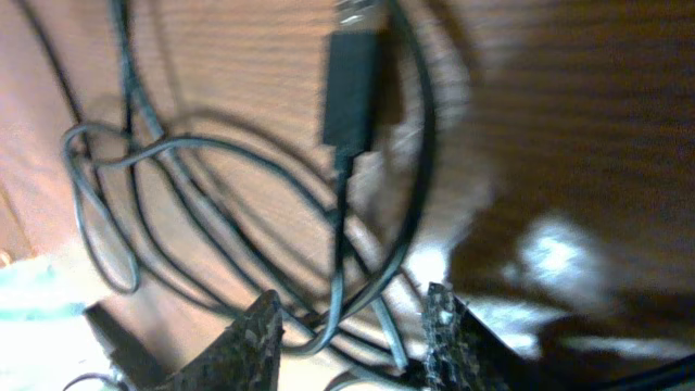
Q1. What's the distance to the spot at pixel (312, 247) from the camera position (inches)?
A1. 5.1 in

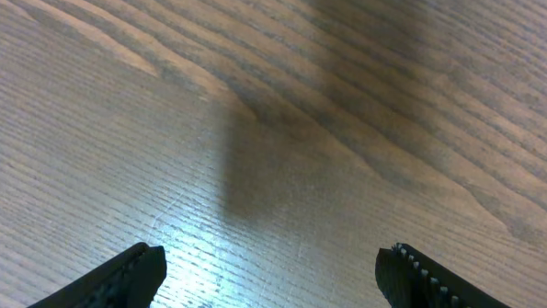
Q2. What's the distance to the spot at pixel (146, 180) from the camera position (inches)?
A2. 6.5 in

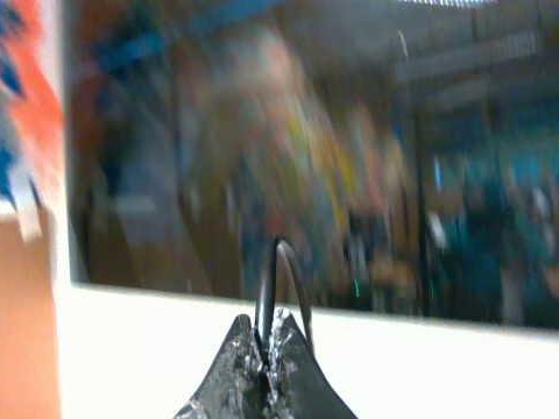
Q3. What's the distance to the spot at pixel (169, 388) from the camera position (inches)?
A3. 31.8 in

